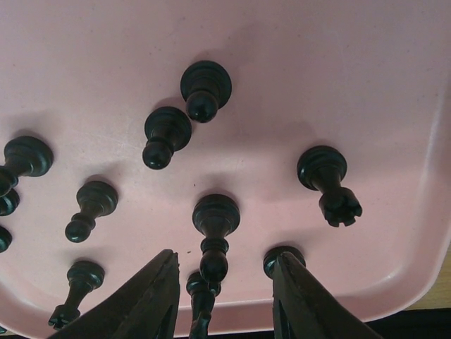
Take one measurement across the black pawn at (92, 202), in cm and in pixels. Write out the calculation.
Physical span ≈ 2.3 cm
Endpoints: (65, 231), (110, 185)
Apparent span = sqrt((110 - 65)^2 + (231 - 185)^2) = 64 px
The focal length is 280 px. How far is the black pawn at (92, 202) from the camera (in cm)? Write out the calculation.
Distance = focal length * physical span / apparent span = 280 * 2.3 / 64 = 10.1 cm
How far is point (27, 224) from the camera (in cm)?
12.3
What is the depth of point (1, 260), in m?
0.136
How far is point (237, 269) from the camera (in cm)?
13.7
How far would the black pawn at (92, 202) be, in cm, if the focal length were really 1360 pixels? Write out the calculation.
Distance = focal length * physical span / apparent span = 1360 * 2.3 / 64 = 48.9 cm
